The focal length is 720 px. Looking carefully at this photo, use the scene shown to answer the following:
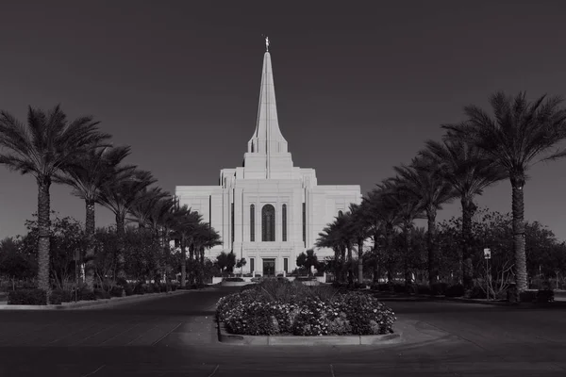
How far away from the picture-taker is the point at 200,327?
18953mm

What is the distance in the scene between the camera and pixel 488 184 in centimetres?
3747

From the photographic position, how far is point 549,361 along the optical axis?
1159cm

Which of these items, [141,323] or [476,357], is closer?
[476,357]

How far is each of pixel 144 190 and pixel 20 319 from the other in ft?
89.7

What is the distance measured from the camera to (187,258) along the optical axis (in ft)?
244

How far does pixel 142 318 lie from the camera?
2264 cm

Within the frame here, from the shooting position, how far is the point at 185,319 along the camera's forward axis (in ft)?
74.0

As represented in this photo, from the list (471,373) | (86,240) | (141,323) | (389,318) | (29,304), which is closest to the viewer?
(471,373)

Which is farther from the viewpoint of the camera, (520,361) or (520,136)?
(520,136)

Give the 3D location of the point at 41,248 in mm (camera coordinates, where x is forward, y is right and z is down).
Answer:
(31828, -10660, 2649)

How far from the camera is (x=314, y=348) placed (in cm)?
1395

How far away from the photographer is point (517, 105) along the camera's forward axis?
3083 cm

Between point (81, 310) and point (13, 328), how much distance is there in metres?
10.2

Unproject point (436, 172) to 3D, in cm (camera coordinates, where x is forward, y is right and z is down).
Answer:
(3725, 793, -81)

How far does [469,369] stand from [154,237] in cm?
4184

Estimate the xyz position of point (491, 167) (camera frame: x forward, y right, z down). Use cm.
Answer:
(3525, 1023, -104)

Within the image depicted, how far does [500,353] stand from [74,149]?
23.6 metres

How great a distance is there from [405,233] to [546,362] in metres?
39.1

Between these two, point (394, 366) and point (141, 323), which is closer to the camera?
point (394, 366)

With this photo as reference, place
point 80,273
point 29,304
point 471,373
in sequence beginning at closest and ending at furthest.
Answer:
point 471,373, point 29,304, point 80,273

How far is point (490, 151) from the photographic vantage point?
31.8m

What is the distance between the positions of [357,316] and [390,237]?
1553 inches
